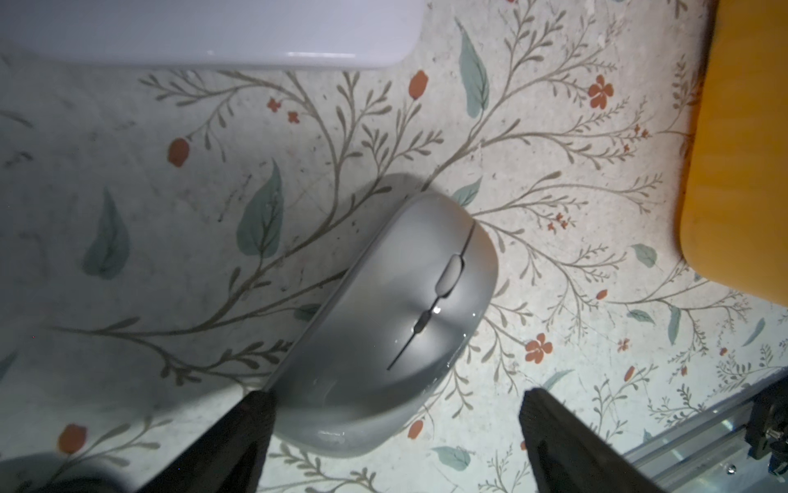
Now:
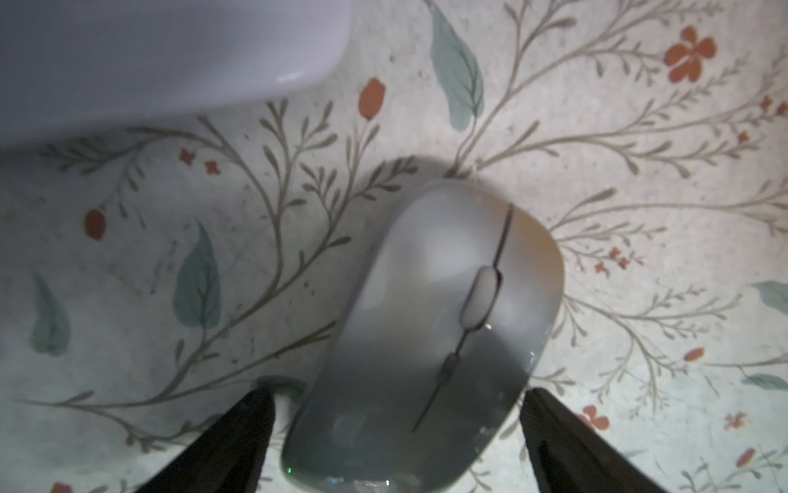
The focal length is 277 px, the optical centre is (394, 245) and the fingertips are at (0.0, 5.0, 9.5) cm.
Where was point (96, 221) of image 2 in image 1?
[180, 149]
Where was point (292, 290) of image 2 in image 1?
[341, 227]
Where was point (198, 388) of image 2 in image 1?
[245, 315]
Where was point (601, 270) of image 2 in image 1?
[551, 228]
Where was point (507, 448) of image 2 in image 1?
[486, 371]
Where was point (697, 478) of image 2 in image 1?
[603, 391]
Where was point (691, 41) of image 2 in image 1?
[601, 84]
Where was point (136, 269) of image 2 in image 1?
[208, 197]
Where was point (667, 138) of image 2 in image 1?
[589, 142]
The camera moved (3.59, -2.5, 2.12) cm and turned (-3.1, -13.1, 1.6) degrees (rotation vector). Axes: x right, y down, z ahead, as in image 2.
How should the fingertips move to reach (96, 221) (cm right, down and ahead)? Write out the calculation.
Same point in image 1: (180, 149)
Lens distortion: small
Corrected for the turn = (180, 149) rotated by (3.1, 13.1, -1.6) degrees = (262, 150)
Disparity in x = 262 - 96 = 166 px
Pixels from centre = 262 - 394 = -132 px
Depth = (focal length × move right - pixels from centre × move ahead) / disparity = (277 × 3.59 - (-132) × 2.12) / 166 = (994.43 - (-279.84)) / 166 = 1274.27 / 166 = 7.7 cm
Right of the camera = (x - centre x) × depth / focal length = (96 - 394) × 7.7 / 277 = -8.3 cm
Down from the camera = (y - centre y) × depth / focal length = (221 - 245) × 7.7 / 277 = -0.7 cm
Offset = (right, down, depth) - fingertips = (-8.3, -0.7, 7.7) - (0.0, 5.0, 9.5) = (-8.3, -5.7, -1.8) cm
Between the fingers? no
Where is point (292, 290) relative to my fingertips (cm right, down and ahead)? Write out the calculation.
Same point in image 1: (341, 227)
Lens distortion: small
Corrected for the turn = (341, 227) rotated by (3.1, 13.1, -1.6) degrees = (404, 213)
Disparity in x = 404 - 292 = 112 px
Pixels from centre = 404 - 394 = 10 px
Depth = (focal length × move right - pixels from centre × move ahead) / disparity = (277 × 3.59 - 10 × 2.12) / 112 = (994.43 - 21.2) / 112 = 973.23 / 112 = 8.7 cm
Right of the camera = (x - centre x) × depth / focal length = (292 - 394) × 8.7 / 277 = -3.2 cm
Down from the camera = (y - centre y) × depth / focal length = (290 - 245) × 8.7 / 277 = 1.4 cm
Offset = (right, down, depth) - fingertips = (-3.2, 1.4, 8.7) - (0.0, 5.0, 9.5) = (-3.2, -3.6, -0.8) cm
Between the fingers? no
